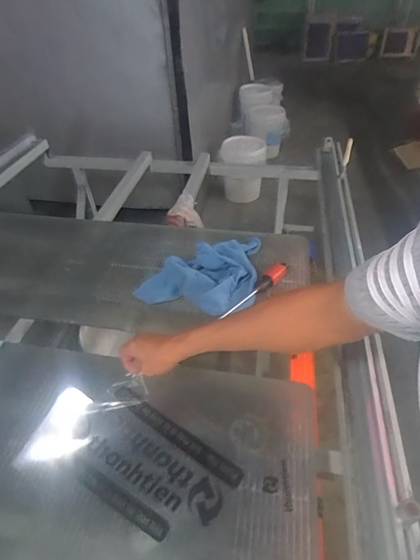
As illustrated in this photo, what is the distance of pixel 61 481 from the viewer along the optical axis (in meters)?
0.55

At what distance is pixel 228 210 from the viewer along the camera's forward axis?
94.54 inches

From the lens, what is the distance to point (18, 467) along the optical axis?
0.57 metres

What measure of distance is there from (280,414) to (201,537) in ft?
0.74

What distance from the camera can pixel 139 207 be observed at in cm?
216.6

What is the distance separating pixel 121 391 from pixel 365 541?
43.0 cm

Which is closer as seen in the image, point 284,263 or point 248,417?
point 248,417

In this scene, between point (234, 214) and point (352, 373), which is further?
point (234, 214)

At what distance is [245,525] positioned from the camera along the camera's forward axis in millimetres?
506

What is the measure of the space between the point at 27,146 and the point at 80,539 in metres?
1.34

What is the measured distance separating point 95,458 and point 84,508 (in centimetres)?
7.0

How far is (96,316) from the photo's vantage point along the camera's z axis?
79.4 cm

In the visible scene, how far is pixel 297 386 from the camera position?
0.66 metres

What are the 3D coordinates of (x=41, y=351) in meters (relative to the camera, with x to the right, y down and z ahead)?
(-0.347, 0.147, 0.722)

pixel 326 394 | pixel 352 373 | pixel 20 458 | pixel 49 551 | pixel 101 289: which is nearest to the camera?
pixel 49 551

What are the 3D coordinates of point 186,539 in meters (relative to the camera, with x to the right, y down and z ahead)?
(-0.033, 0.368, 0.497)

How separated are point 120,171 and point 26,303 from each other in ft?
3.23

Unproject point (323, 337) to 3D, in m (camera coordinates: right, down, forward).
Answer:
(0.147, 0.074, 0.455)

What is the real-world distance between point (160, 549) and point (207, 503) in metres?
0.09

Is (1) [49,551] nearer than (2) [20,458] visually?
Yes

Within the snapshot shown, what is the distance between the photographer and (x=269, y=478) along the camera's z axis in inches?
21.56

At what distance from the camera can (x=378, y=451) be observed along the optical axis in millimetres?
560

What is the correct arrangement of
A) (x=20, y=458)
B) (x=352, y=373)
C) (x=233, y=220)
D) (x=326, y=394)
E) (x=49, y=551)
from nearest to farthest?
(x=49, y=551) → (x=20, y=458) → (x=352, y=373) → (x=326, y=394) → (x=233, y=220)
